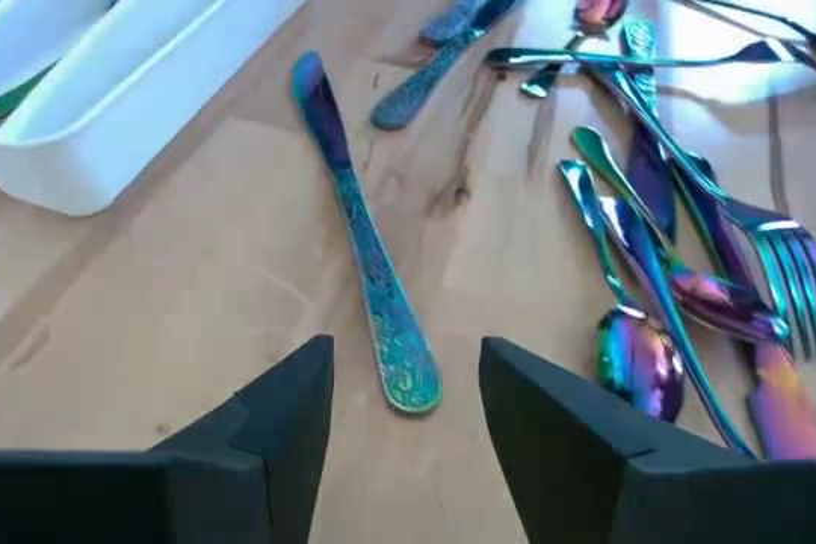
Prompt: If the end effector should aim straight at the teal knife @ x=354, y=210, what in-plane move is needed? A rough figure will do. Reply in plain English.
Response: 0.01 m to the left and 0.01 m up to line up with the teal knife @ x=354, y=210.

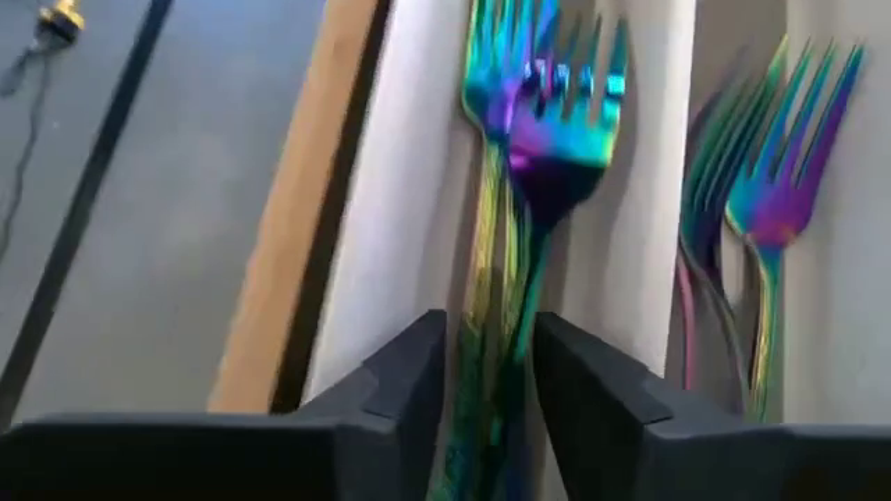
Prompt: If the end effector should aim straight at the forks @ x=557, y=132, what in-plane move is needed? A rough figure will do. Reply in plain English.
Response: 0.01 m to the right and 0.05 m up to line up with the forks @ x=557, y=132.

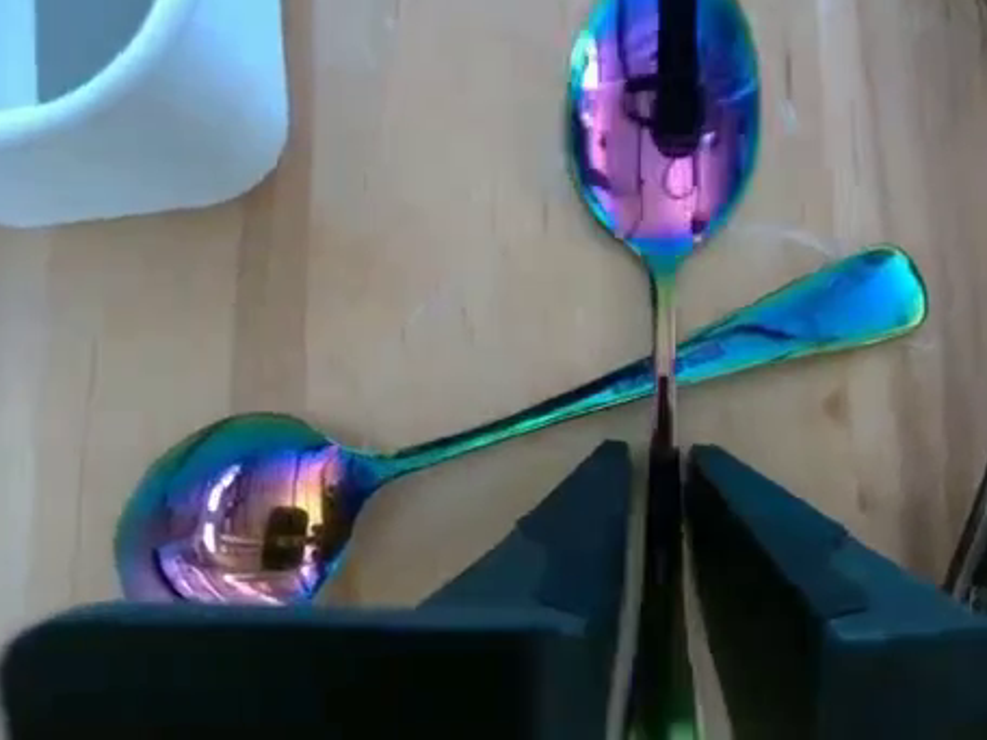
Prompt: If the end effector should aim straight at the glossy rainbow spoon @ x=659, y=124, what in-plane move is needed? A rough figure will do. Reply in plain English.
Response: 0.00 m to the left and 0.05 m up to line up with the glossy rainbow spoon @ x=659, y=124.

